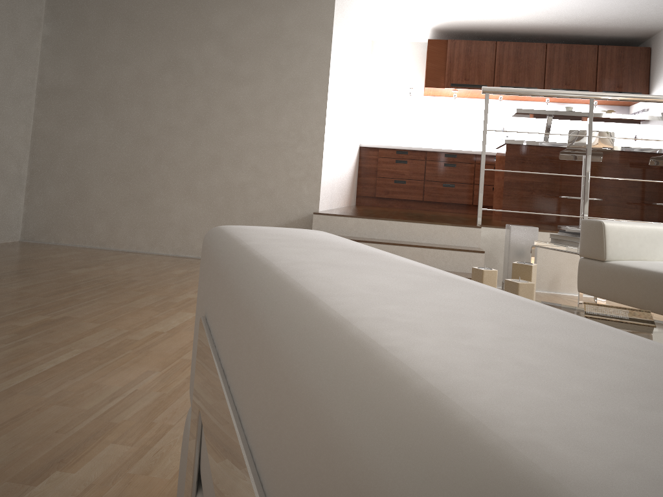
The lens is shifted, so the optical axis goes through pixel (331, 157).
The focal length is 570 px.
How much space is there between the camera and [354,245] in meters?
0.52

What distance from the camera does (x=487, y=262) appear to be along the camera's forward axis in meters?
4.21

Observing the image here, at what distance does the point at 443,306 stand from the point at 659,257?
3.18 m

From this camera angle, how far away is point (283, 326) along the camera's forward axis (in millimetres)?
252

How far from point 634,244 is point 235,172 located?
2.84 m

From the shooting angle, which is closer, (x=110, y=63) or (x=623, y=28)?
(x=110, y=63)

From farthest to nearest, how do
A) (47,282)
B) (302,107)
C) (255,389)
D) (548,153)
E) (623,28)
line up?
(623,28)
(548,153)
(302,107)
(47,282)
(255,389)

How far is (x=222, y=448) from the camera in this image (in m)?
0.33

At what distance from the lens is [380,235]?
161 inches

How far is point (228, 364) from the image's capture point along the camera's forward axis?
36 cm

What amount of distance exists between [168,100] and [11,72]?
123cm

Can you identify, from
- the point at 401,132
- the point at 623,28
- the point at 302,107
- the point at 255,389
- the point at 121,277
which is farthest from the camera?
the point at 401,132

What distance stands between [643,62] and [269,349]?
7845 mm

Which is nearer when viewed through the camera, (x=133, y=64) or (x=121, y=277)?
(x=121, y=277)

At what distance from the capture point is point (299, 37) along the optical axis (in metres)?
4.52

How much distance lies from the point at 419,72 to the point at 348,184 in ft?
7.99

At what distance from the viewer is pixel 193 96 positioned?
461cm

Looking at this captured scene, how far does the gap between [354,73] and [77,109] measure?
2.83 meters

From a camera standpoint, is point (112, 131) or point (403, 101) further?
point (403, 101)

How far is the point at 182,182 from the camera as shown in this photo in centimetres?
457

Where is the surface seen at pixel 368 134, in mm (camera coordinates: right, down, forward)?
(526, -333, 8007)

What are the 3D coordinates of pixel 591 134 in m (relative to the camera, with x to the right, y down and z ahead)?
(1.92, -0.17, 4.18)

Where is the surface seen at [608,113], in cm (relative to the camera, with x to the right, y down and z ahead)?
(254, -41, 521)
